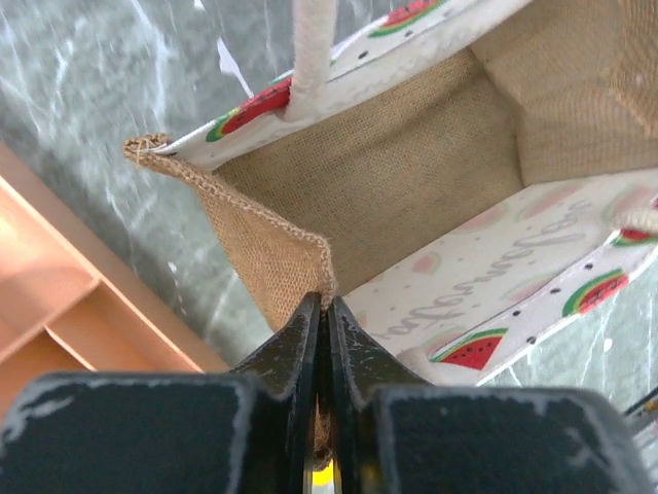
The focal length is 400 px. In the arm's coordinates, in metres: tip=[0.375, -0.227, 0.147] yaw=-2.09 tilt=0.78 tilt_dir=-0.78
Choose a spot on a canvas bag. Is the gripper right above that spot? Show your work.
Canvas bag: at (489, 108)
Spot straight below the gripper: (286, 255)
Error right in the picture ≈ 0.146 m
Error up in the picture ≈ 0.102 m
Picture right, in the arm's axes = (cos(yaw), sin(yaw)) = (cos(-2.09), sin(-2.09)) = (-0.496, -0.868)
Picture up, in the arm's axes = (-sin(yaw), cos(yaw)) = (0.868, -0.496)
Move = error right × picture right + error up × picture up = 0.146 × (-0.496, -0.868) + 0.102 × (0.868, -0.496) = (0.016, -0.177) m
Goal = tip + move = (0.375, -0.227) + (0.016, -0.177) = (0.391, -0.404) m
Distance to move = √(0.016² + (-0.177)²) = 0.178 m
Lined up (within 0.02 m)? 0.178 ≥ 0.02, so no
